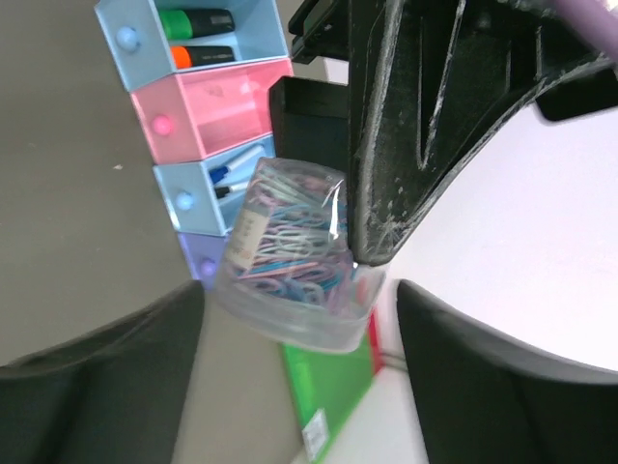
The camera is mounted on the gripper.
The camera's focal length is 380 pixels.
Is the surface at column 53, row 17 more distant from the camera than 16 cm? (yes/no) Yes.
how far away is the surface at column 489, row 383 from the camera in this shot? The estimated depth of the surface at column 489, row 383 from the camera is 7.3 cm.
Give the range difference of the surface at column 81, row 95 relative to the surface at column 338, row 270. The depth gap between the surface at column 338, row 270 and the farther surface at column 81, row 95 is 20.8 cm.
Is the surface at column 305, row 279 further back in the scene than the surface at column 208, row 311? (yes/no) No.
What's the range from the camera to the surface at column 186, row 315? The depth of the surface at column 186, row 315 is 12.2 cm.
